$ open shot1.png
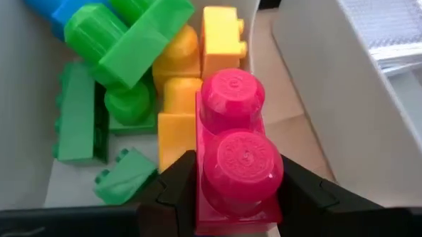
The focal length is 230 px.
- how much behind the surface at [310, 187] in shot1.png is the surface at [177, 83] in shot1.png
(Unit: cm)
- 6 cm.
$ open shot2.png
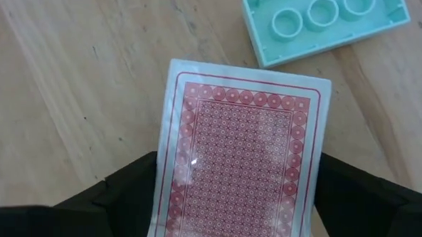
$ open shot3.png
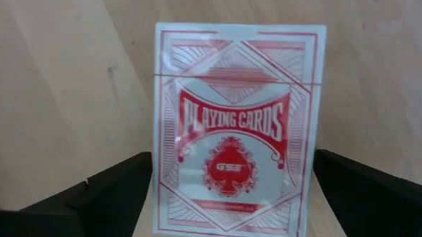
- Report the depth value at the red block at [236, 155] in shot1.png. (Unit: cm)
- 7 cm.
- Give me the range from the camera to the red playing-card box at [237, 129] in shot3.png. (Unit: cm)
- 9 cm.
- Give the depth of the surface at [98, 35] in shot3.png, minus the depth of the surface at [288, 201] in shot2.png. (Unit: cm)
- 3 cm.
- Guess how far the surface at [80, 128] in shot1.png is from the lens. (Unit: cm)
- 13 cm.
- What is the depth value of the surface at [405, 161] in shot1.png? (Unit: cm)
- 12 cm.
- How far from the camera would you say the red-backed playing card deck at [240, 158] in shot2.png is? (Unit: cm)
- 8 cm.
